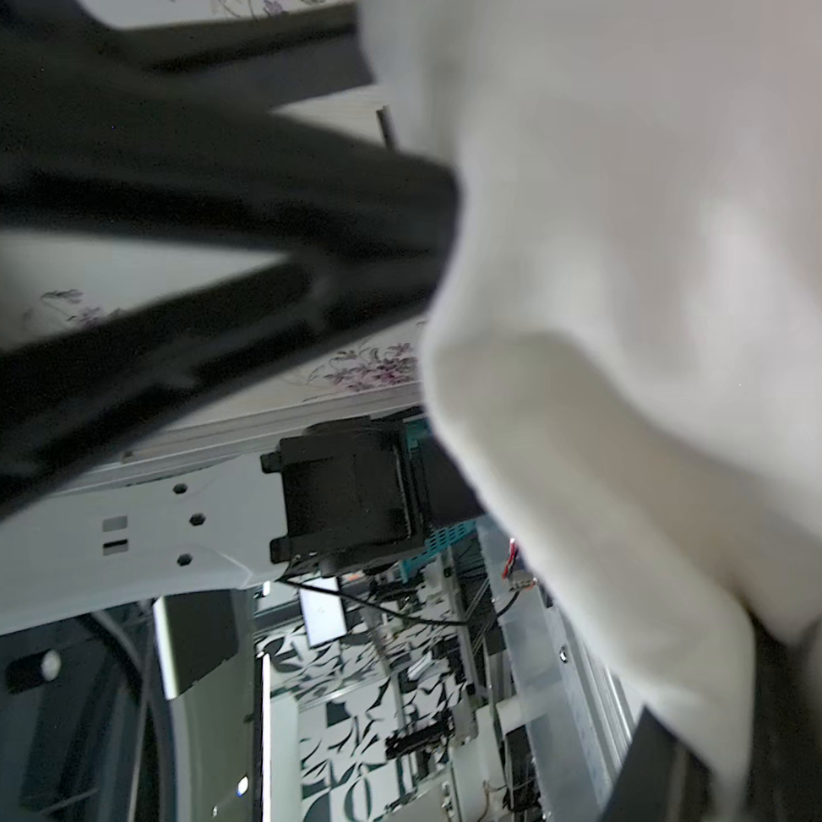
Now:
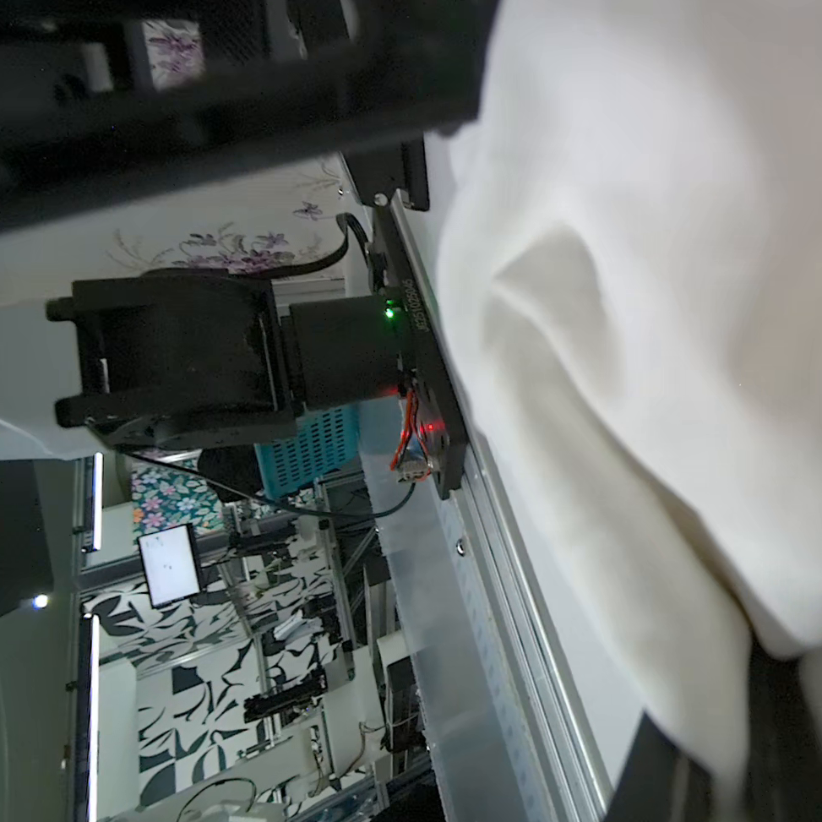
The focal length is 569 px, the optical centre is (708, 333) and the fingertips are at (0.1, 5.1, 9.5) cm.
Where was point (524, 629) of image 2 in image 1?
[613, 720]
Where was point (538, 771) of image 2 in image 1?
out of view
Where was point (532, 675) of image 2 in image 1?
[618, 752]
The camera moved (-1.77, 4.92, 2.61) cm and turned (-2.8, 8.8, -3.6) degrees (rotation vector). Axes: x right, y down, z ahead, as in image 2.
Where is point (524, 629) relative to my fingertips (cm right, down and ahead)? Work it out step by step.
Same point in image 1: (613, 720)
Lens distortion: small, but non-square pixels can throw off triangulation
Estimated depth: about 27.4 cm
Right of the camera: about -8.9 cm
Down from the camera: about 13.3 cm
Offset = (right, down, depth) - fingertips = (-8.9, 13.3, 27.4) - (0.1, 5.1, 9.5) = (-9.0, 8.2, 17.9) cm
Would the fingertips close on that exact spot? no
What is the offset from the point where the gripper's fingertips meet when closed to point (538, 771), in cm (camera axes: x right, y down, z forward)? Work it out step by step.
Same point in image 1: out of view, so can't triangulate
Estimated depth: about 28.8 cm
Right of the camera: about -8.6 cm
Down from the camera: about 20.7 cm
Offset = (right, down, depth) - fingertips = (-8.6, 20.7, 28.8) - (0.1, 5.1, 9.5) = (-8.7, 15.6, 19.3) cm
Would the fingertips close on that exact spot? no
